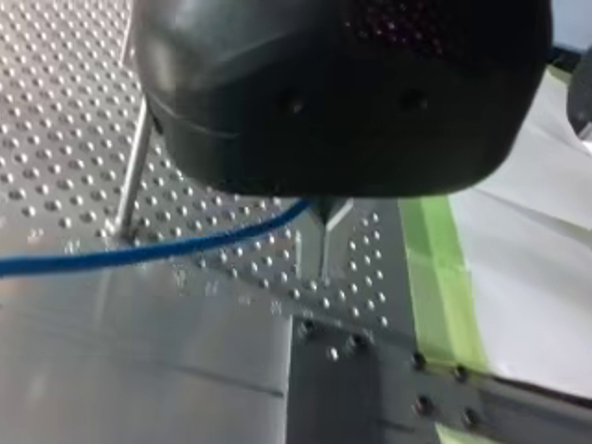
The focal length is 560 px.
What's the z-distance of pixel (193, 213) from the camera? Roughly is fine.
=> 36 centimeters from the camera.
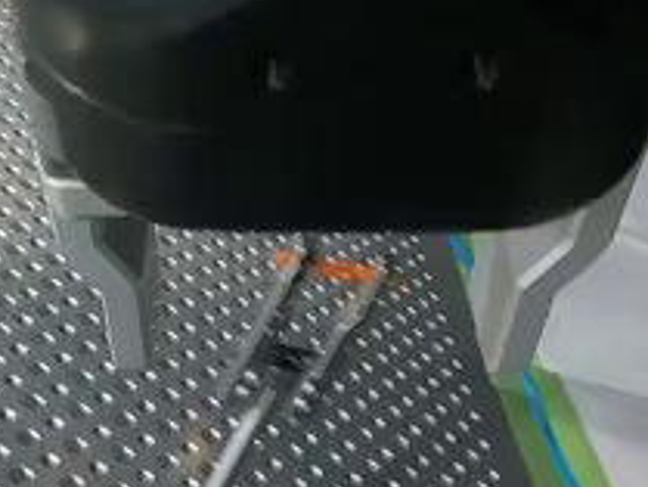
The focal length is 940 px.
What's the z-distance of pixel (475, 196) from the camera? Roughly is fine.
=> 9 centimeters from the camera.
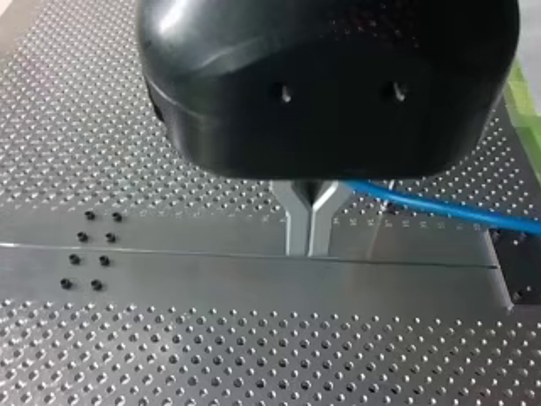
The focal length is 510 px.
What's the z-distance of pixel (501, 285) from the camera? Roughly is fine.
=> 53 centimeters from the camera.
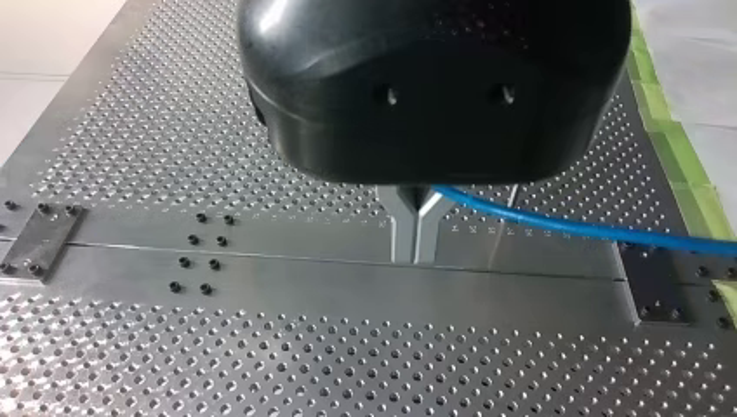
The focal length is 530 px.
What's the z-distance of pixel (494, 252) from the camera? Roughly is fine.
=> 56 centimeters from the camera.
